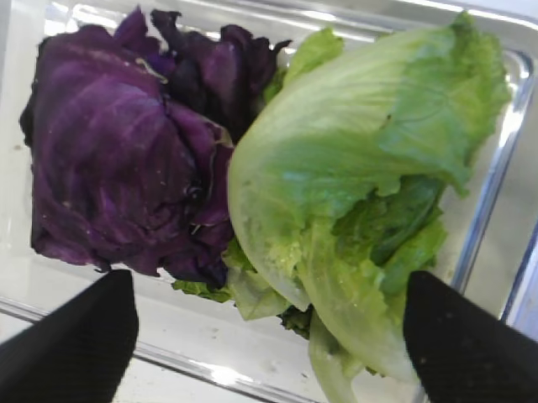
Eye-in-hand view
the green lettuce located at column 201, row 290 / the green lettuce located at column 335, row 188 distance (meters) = 0.094
